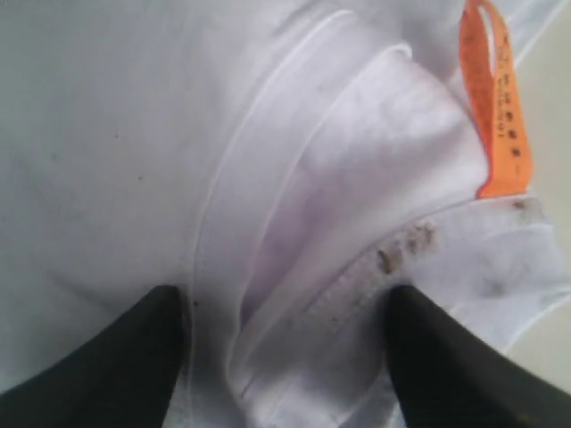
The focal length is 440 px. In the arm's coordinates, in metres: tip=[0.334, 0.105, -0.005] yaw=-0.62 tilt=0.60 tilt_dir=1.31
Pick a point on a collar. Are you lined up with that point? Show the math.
Collar: at (312, 267)
Going straight down, the gripper lands at: (282, 313)
Error right in the image ≈ 0.010 m
Error up in the image ≈ 0.011 m
Image right, in the arm's axes = (cos(yaw), sin(yaw)) = (cos(-0.62), sin(-0.62)) = (0.814, -0.581)
Image up, in the arm's axes = (-sin(yaw), cos(yaw)) = (0.581, 0.814)
Move = error right * image right + error up * image up = 0.010 * (0.814, -0.581) + 0.011 * (0.581, 0.814) = (0.015, 0.003) m
Goal = tip + move = (0.334, 0.105) + (0.015, 0.003) = (0.349, 0.108) m
Length of the move = sqrt(0.015^2 + 0.003^2) = 0.015 m
Lined up (within 0.02 m)? 0.015 < 0.02, so yes
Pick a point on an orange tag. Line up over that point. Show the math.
Orange tag: at (491, 106)
Going straight down, the gripper lands at: (282, 313)
Error right in the image ≈ 0.055 m
Error up in the image ≈ 0.053 m
Image right, in the arm's axes = (cos(yaw), sin(yaw)) = (cos(-0.62), sin(-0.62)) = (0.814, -0.581)
Image up, in the arm's axes = (-sin(yaw), cos(yaw)) = (0.581, 0.814)
Move = error right * image right + error up * image up = 0.055 * (0.814, -0.581) + 0.053 * (0.581, 0.814) = (0.076, 0.011) m
Goal = tip + move = (0.334, 0.105) + (0.076, 0.011) = (0.410, 0.116) m
Length of the move = sqrt(0.076^2 + 0.011^2) = 0.077 m
Lined up before moving (within 0.02 m)? 0.077 >= 0.02, so no
